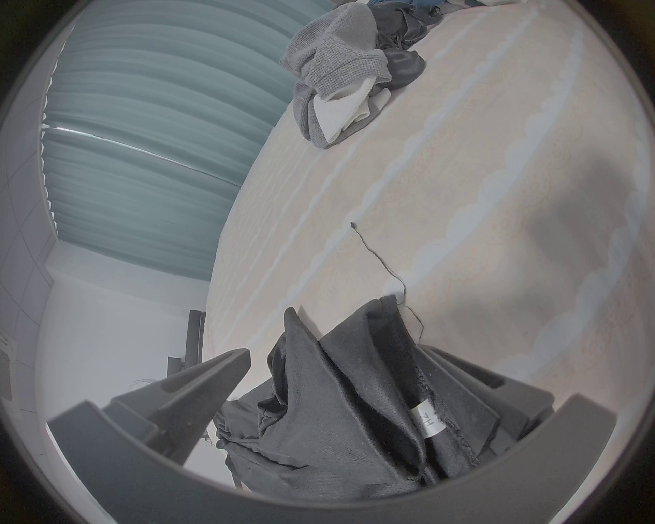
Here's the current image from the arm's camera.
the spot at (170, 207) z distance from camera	132 cm
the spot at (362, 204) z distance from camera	15 cm
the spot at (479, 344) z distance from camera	7 cm
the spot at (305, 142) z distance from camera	32 cm
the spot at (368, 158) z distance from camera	16 cm
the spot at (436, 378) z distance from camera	6 cm
